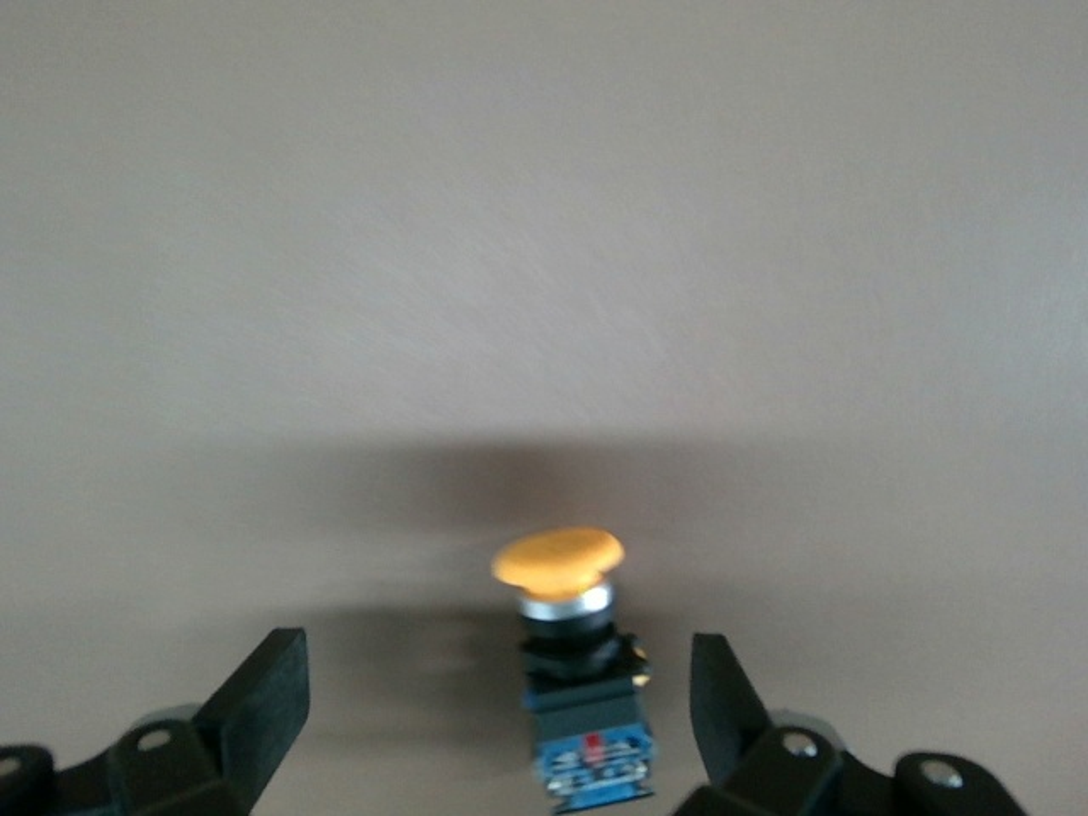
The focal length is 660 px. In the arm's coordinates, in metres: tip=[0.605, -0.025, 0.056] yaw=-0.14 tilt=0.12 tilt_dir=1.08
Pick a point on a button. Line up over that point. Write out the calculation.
Button: pixel (572, 665)
Where the gripper would land: (507, 589)
Offset right in the image ≈ 0.020 m
Offset up in the image ≈ -0.019 m
Image right, in the arm's axes = (cos(yaw), sin(yaw)) = (cos(-0.14), sin(-0.14)) = (0.990, -0.140)
Image up, in the arm's axes = (-sin(yaw), cos(yaw)) = (0.140, 0.990)
Move = offset right × image right + offset up × image up = 0.020 × (0.990, -0.140) + (-0.019) × (0.140, 0.990) = (0.017, -0.022) m
Target = tip + move = (0.605, -0.025) + (0.017, -0.022) = (0.622, -0.047) m
Length of the move = √(0.017² + (-0.022)²) = 0.028 m
Already lined up (within 0.02 m)? 0.028 ≥ 0.02, so no
